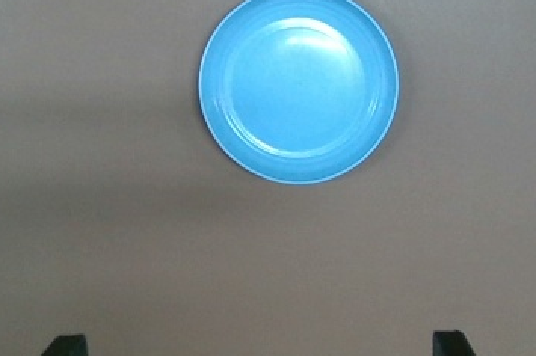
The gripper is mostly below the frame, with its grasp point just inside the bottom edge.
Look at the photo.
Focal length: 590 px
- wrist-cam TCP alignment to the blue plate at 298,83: right 1.3 centimetres and up 5.4 centimetres
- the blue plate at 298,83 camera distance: 59.8 centimetres
